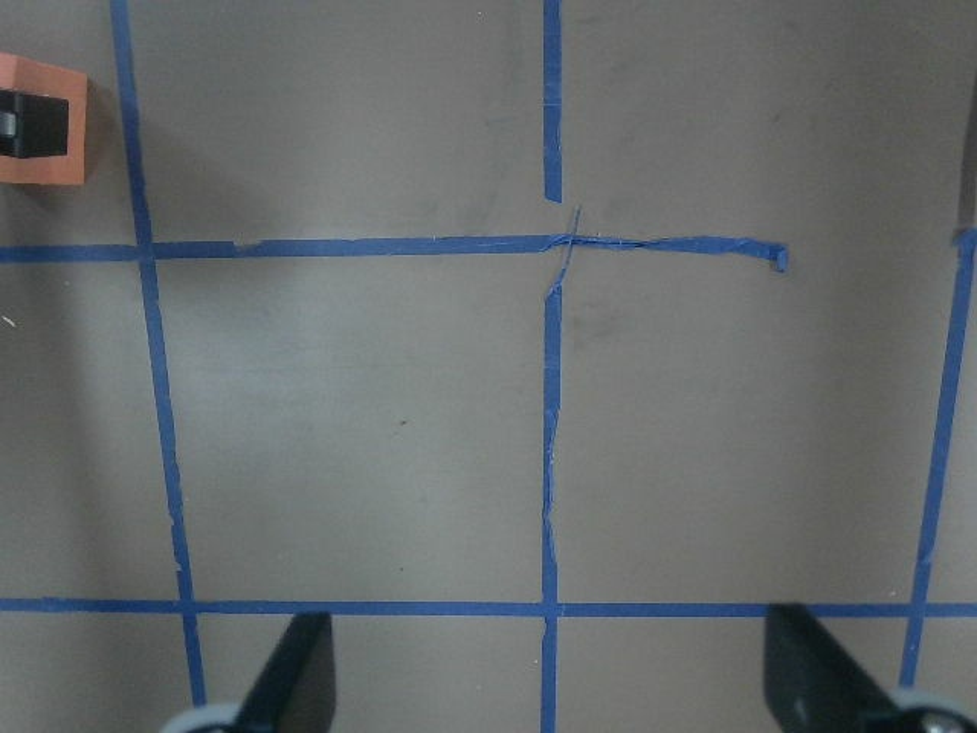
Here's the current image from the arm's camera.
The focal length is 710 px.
wrist cam up-down from the gripper's centerline to the orange block at <22, 75> - Up 18.3 cm.
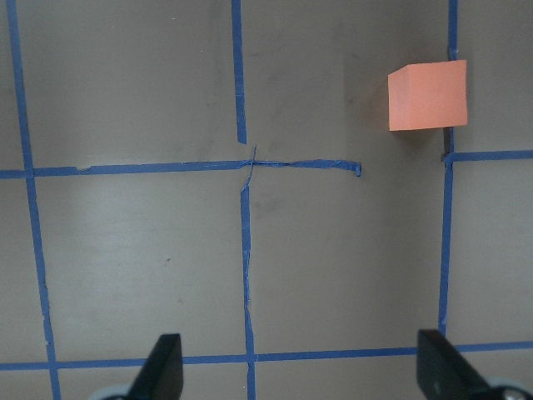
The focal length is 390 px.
wrist cam up-down from the gripper's centerline to the blue tape at <236, 29> - Up 21.6 cm.
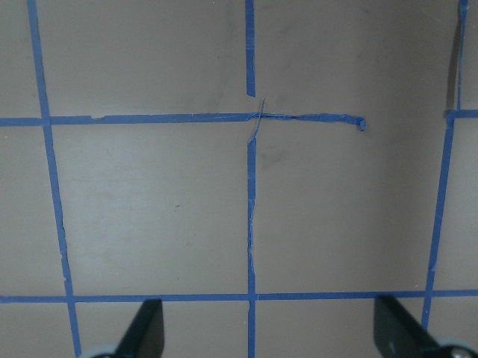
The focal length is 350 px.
wrist cam up-down from the gripper's centerline to the blue tape at <251, 65> - Up 16.4 cm.
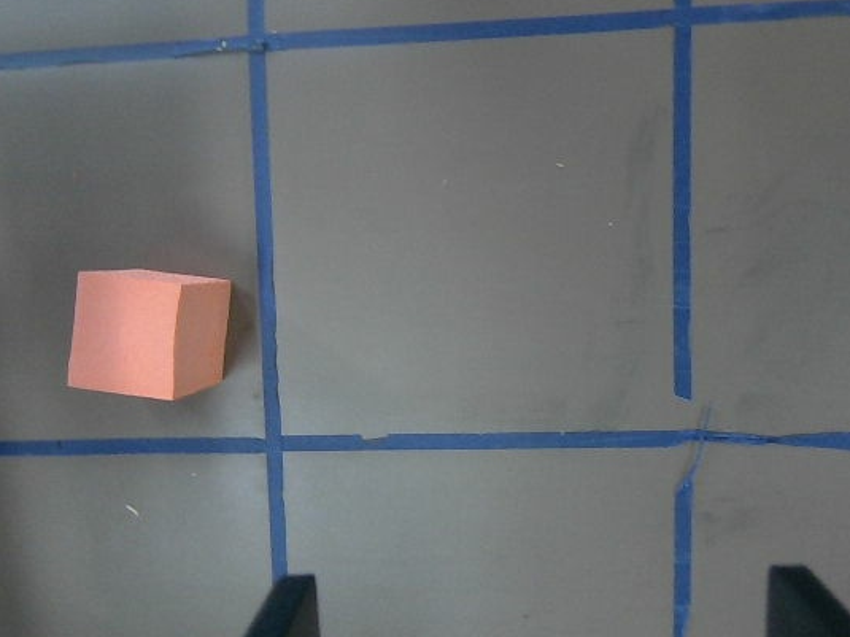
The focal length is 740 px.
wrist cam up-down from the gripper's centerline to the orange block at <150, 328> - Up 3.1 cm.
